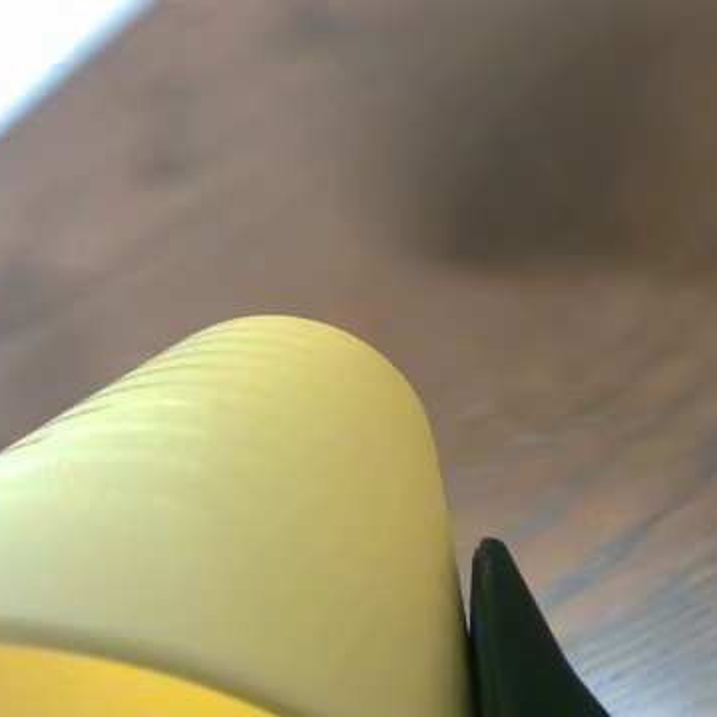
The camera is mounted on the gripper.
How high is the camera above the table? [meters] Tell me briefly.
The camera is at 0.24 meters.
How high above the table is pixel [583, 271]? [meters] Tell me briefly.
It's 0.00 meters up.
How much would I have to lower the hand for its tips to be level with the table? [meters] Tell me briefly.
I'd estimate 0.15 meters.
